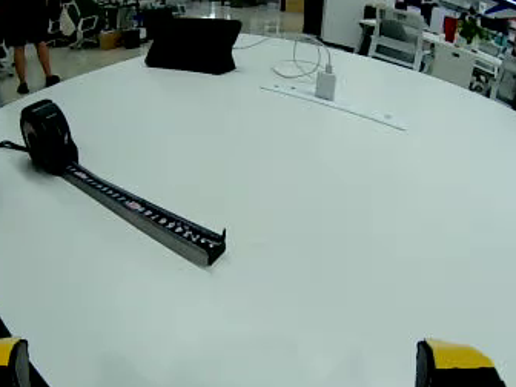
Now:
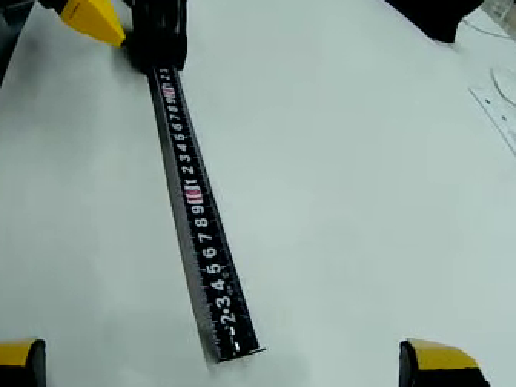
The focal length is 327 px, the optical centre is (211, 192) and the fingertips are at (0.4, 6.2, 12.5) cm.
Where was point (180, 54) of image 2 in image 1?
[74, 156]
